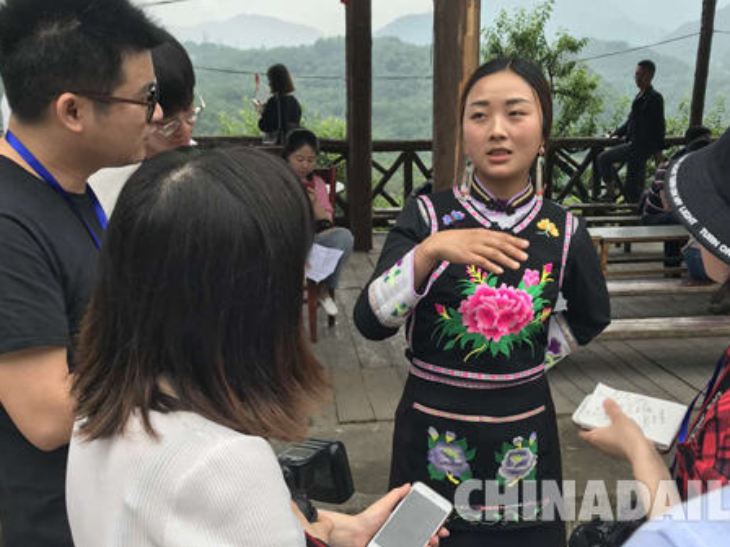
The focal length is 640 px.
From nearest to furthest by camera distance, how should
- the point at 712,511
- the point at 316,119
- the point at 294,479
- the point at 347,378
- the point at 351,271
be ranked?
the point at 712,511
the point at 294,479
the point at 347,378
the point at 351,271
the point at 316,119

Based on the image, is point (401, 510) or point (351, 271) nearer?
point (401, 510)

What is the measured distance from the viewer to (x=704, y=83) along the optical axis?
10.2 metres

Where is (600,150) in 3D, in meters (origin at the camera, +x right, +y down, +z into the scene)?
(3.48, -1.82, 9.27)

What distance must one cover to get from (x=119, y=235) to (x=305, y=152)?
402 centimetres

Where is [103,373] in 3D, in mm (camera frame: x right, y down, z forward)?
(-370, 142, 939)

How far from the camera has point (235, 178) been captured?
34.6 inches

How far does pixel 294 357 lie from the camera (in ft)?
3.27

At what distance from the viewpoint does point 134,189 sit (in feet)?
2.93

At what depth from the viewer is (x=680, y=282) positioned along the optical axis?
4419 mm

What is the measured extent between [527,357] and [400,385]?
212cm

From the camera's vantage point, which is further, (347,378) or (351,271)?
(351,271)

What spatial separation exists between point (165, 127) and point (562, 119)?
55.1 ft

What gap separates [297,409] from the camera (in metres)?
0.97

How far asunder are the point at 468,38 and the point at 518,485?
9.37 feet

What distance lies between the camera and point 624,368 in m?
4.06

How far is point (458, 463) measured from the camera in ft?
5.67

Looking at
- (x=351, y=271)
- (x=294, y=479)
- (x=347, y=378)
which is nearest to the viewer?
(x=294, y=479)

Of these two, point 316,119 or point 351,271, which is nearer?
point 351,271

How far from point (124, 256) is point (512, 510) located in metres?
1.29

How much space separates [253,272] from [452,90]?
338 cm

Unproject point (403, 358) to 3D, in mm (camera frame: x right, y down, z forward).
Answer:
(253, 559, 4192)

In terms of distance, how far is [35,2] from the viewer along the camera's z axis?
1.30m
